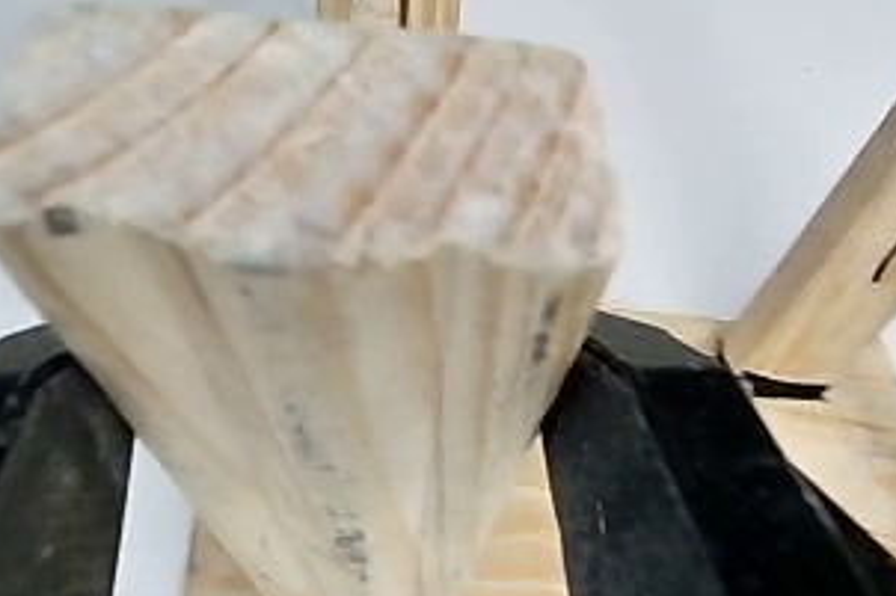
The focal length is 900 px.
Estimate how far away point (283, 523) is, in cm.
10.5
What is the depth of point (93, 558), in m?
0.082
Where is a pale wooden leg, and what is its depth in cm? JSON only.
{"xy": [318, 244], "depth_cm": 6.4}
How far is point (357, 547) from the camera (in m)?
0.110
